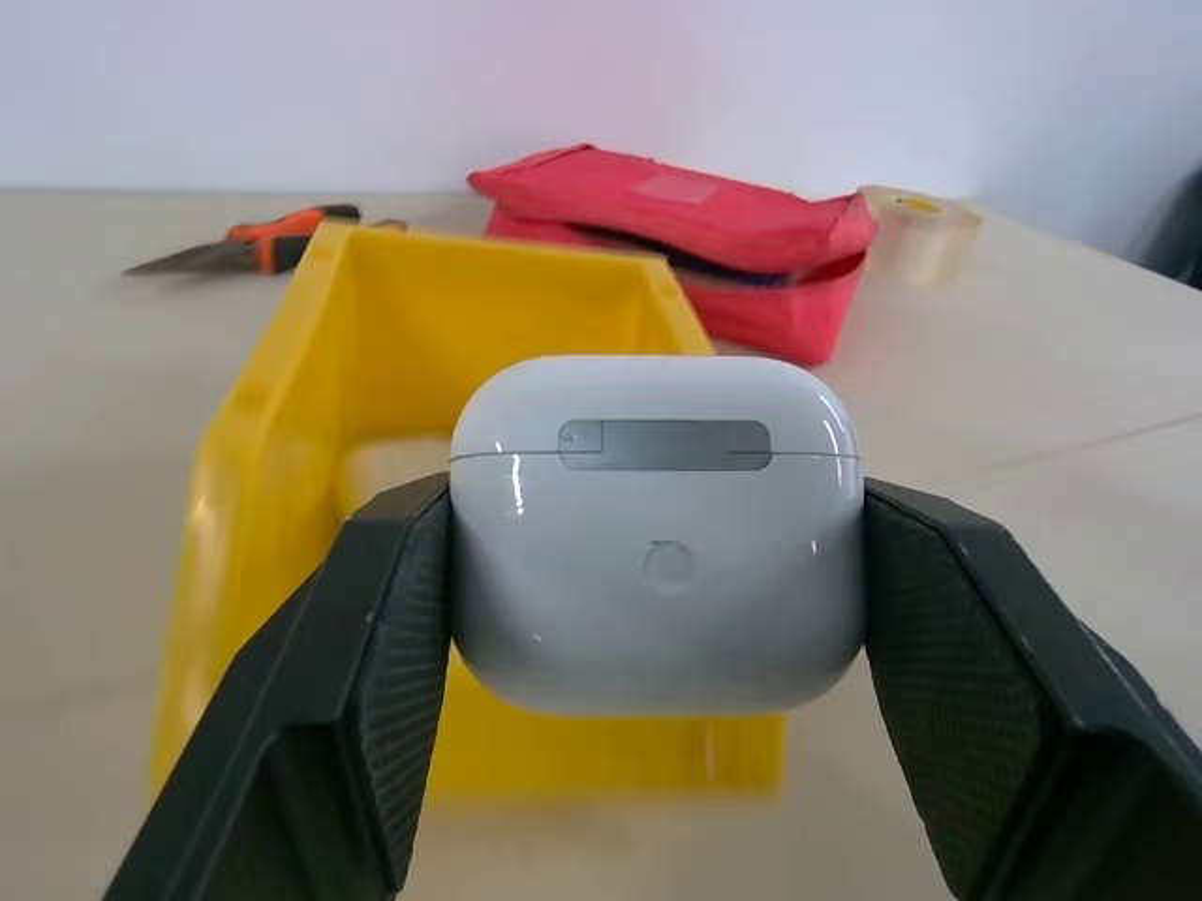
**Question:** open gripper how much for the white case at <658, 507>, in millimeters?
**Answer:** 48 millimeters.

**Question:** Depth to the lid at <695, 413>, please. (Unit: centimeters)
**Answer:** 8.6 centimeters.

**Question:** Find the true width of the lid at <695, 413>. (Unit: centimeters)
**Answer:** 1.4 centimeters.

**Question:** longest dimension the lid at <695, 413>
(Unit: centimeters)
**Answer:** 4.5 centimeters.

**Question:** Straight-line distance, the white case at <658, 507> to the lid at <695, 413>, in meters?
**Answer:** 0.012 meters.

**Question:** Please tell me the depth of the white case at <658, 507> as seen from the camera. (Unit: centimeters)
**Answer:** 8.6 centimeters.

